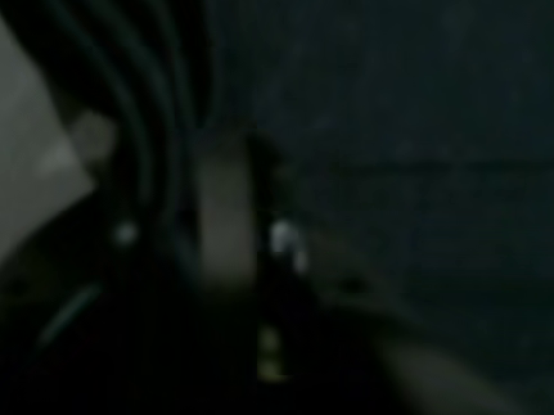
Seen from the camera, the point at <544, 221> lies at a depth of 15.3 cm.
From where the picture was taken, the point at <481, 159> is about 14.8 cm away.
The point at <552, 219> is at a depth of 15.4 cm.
In the depth comparison of the point at <507, 375> and the point at <225, 260>, the closer one is the point at <225, 260>.
The range from the camera to the point at <447, 271> is 14.5 cm.
The distance from the camera to the point at <49, 266> comes out to 8.5 cm.
The 3D distance between the point at <49, 266> and the point at <447, 271> comes to 8.6 cm.
